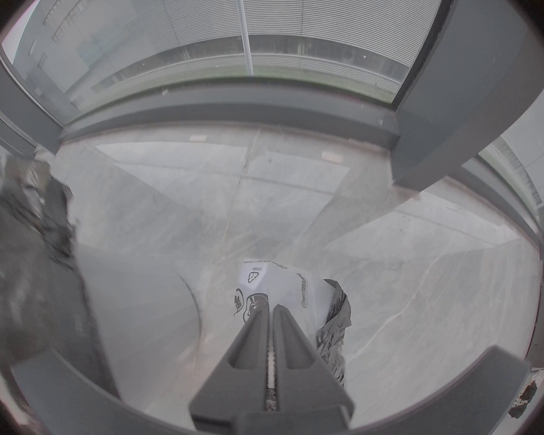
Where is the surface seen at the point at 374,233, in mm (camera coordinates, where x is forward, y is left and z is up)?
(238, -168, -26)

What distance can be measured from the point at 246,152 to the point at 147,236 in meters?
0.235

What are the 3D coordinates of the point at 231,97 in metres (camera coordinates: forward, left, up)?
(0.267, 0.077, 0.233)

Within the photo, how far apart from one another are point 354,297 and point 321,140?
0.286 m

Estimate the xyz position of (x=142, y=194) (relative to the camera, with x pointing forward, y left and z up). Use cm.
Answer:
(26.0, 25.3, 4.6)

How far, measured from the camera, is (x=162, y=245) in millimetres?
239

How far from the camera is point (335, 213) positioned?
0.819 ft

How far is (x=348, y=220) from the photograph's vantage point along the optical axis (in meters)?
0.246

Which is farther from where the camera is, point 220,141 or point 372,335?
point 220,141

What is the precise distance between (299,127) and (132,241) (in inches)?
15.09

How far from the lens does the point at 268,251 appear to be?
0.240 metres

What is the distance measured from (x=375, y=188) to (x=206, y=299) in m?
0.340

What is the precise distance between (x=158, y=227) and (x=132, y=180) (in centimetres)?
14.1

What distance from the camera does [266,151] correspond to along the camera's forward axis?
283 millimetres

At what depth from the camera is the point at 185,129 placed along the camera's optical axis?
0.983ft

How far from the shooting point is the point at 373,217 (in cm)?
24.5

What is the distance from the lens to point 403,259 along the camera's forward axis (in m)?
0.223

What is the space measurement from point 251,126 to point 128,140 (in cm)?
33.0

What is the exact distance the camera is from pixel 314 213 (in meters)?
0.251
